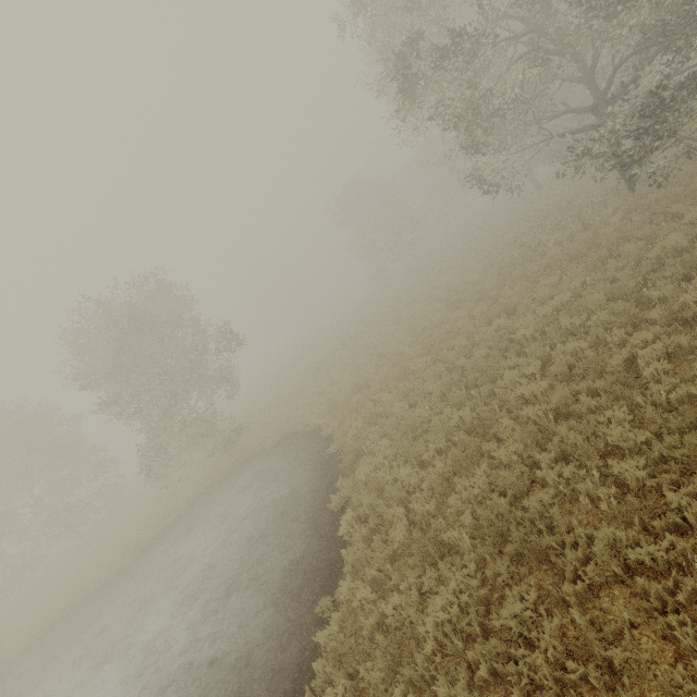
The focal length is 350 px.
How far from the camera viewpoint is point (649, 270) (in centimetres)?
916

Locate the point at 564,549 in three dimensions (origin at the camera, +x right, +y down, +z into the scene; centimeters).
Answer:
(311, 289, 501)

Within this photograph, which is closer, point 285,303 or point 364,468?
point 364,468

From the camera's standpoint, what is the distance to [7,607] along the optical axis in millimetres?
22578

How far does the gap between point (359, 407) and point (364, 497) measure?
543 centimetres

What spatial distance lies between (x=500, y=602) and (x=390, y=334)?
16.1 m

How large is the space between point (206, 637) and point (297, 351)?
106 ft

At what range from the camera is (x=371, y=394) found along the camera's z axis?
13898 millimetres

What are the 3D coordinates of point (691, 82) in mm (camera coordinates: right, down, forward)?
(10266, -7981, 10445)

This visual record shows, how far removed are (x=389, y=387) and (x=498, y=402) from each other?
5.89 m

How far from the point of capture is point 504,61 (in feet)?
47.6

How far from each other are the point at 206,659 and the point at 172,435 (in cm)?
1134

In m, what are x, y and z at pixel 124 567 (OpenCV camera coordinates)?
(-10.42, 10.21, 16.22)

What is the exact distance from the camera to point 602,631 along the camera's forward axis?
4.02 m

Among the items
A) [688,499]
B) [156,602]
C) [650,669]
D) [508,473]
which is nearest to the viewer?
[650,669]

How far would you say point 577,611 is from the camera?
415 cm

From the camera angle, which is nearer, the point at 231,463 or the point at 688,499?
the point at 688,499

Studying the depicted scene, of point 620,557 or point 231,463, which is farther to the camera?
point 231,463

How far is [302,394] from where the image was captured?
19953mm

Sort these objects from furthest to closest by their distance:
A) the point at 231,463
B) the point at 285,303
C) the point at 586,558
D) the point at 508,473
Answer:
1. the point at 285,303
2. the point at 231,463
3. the point at 508,473
4. the point at 586,558

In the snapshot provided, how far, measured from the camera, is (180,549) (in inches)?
556

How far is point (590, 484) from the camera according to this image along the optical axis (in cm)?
528

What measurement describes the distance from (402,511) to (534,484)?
2.54 meters
